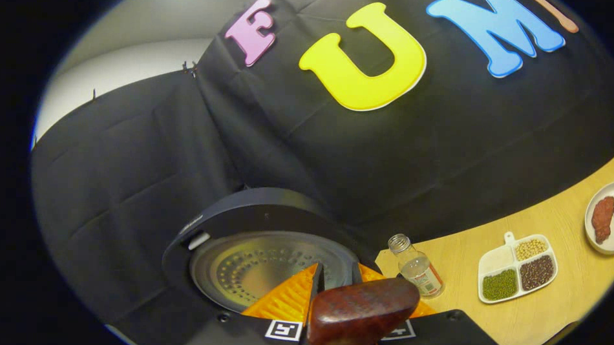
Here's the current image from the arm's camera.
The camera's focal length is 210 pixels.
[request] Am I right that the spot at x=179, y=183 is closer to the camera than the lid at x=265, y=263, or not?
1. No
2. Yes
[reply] 1.
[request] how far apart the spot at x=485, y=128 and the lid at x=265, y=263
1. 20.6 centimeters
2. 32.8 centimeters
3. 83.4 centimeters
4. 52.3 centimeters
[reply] 4.
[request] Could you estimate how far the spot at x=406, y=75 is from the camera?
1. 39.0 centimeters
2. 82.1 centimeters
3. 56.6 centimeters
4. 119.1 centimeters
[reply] 1.
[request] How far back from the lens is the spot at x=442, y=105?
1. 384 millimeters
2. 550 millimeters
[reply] 1.
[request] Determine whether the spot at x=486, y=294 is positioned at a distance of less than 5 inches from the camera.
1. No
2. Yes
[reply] 1.
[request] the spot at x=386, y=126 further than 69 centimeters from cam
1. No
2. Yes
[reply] 1.
